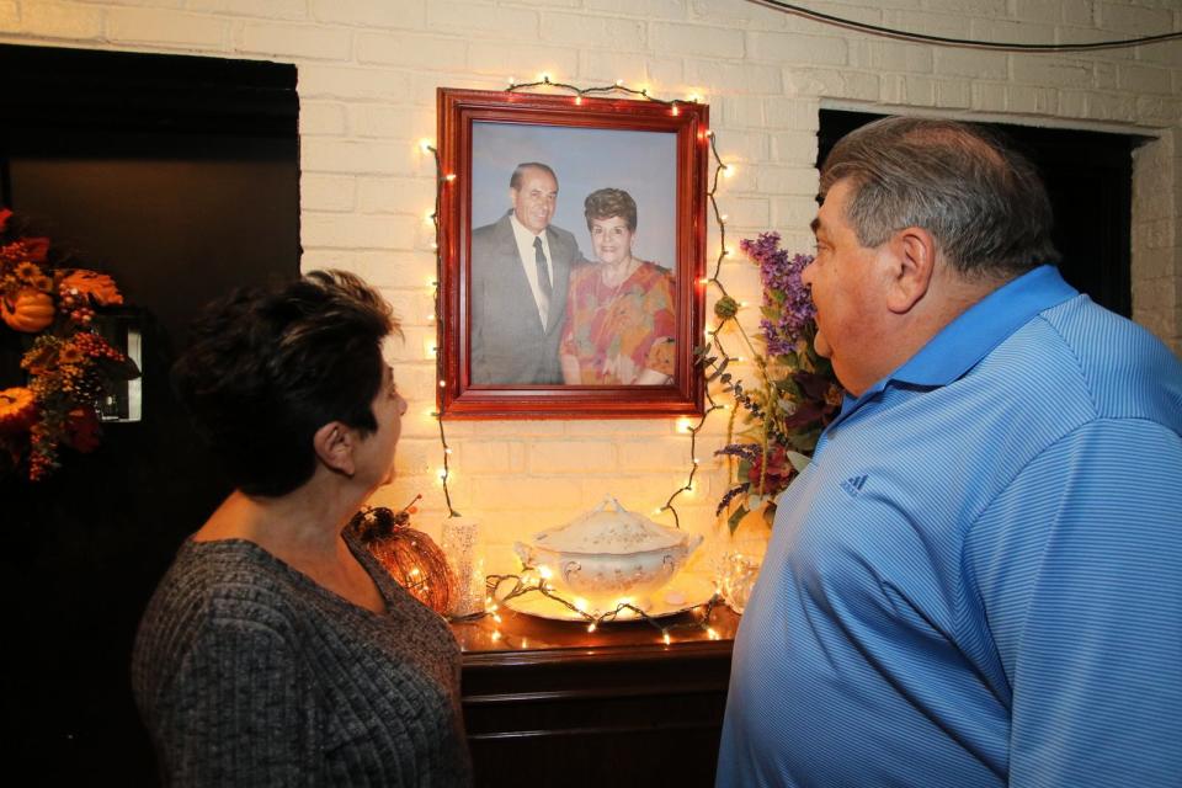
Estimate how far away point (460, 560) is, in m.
1.729
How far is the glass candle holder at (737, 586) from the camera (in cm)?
176.9
